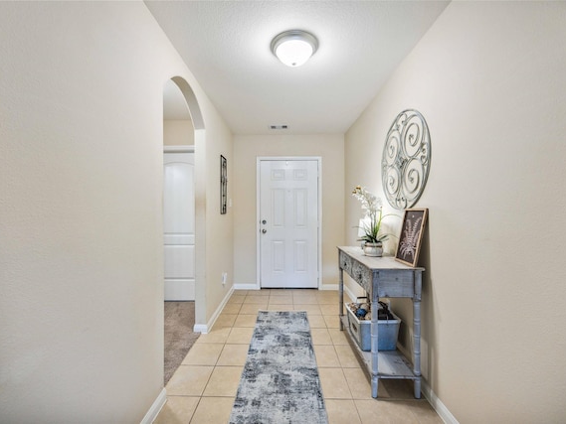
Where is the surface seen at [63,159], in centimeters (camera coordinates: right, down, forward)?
(-75, -18, 88)

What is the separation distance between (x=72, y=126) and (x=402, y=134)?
6.58ft

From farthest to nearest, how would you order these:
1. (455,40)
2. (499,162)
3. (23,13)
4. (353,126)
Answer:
(353,126)
(455,40)
(499,162)
(23,13)

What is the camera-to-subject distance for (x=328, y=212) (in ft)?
13.0

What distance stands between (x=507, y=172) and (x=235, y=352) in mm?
2208

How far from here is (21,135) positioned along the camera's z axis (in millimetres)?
733

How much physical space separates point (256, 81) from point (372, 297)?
1.98 meters

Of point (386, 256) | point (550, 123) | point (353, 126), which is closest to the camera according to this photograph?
point (550, 123)

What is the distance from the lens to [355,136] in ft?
11.1

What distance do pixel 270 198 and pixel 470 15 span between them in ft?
9.76

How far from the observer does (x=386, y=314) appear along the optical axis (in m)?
2.05

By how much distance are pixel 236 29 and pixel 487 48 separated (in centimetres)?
135

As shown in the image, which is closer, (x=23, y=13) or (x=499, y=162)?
(x=23, y=13)

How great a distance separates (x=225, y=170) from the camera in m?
3.39

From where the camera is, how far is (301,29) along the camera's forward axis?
1632 millimetres

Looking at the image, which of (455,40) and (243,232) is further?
(243,232)

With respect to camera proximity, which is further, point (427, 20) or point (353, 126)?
point (353, 126)

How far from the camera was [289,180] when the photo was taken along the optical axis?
3.95 m

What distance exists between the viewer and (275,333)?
8.33 feet

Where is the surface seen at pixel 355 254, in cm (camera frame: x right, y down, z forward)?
(60, 36, 219)

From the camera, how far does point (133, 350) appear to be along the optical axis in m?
1.31

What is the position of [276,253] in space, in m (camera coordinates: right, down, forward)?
(-0.11, 0.64, 3.98)

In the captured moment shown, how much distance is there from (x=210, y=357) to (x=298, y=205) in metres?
2.40
